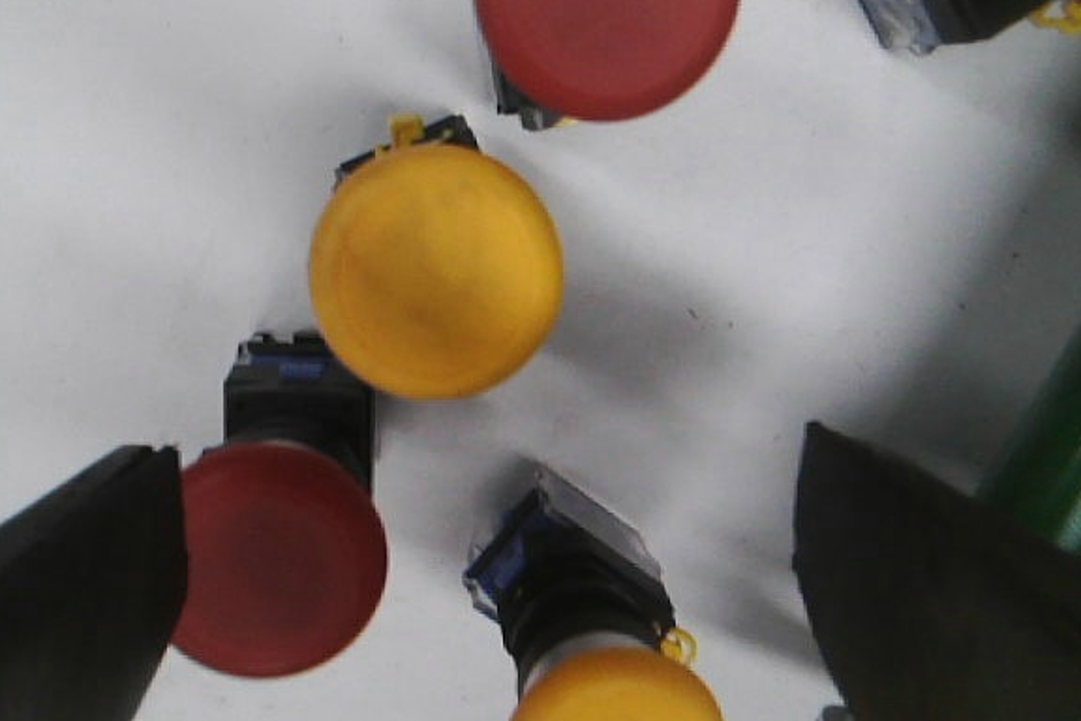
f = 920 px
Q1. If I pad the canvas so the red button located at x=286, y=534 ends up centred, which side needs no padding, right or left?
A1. Right

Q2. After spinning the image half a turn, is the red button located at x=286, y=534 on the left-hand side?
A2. No

